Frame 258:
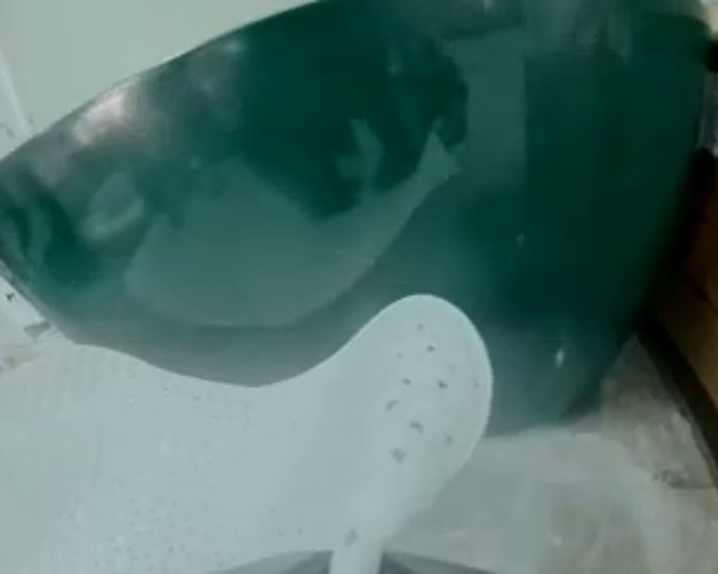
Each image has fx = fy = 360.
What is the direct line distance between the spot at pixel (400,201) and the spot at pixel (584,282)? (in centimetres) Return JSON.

{"result_cm": 20.1}

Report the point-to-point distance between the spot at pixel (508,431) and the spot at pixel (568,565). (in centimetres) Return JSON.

{"result_cm": 21.3}

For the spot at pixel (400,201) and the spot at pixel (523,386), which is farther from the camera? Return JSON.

{"result": "spot at pixel (523,386)"}

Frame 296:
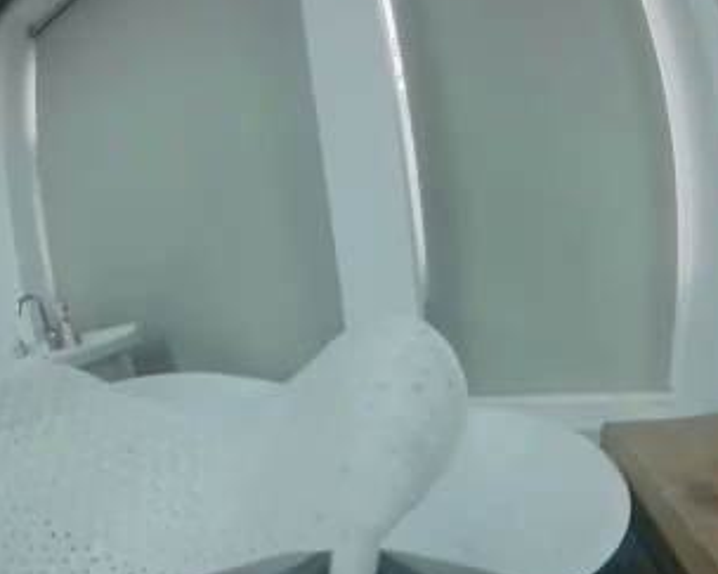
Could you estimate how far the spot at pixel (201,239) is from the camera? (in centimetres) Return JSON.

{"result_cm": 128.2}

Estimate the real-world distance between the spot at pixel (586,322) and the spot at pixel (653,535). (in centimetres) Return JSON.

{"result_cm": 71.9}

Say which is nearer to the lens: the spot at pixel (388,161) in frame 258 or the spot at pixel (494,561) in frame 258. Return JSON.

{"result": "spot at pixel (388,161) in frame 258"}

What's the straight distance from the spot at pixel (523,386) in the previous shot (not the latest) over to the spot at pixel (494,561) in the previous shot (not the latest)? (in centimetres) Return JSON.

{"result_cm": 22.1}

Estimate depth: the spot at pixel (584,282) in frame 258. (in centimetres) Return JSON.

{"result_cm": 33.3}

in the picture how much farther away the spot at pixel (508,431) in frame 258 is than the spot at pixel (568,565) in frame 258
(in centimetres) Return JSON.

{"result_cm": 18.5}

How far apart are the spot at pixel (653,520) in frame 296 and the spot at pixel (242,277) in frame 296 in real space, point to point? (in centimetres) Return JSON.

{"result_cm": 129.0}

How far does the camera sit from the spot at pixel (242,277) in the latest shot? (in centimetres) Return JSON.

{"result_cm": 125.0}

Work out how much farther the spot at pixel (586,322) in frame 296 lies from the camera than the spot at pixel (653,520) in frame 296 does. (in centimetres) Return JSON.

{"result_cm": 61.1}

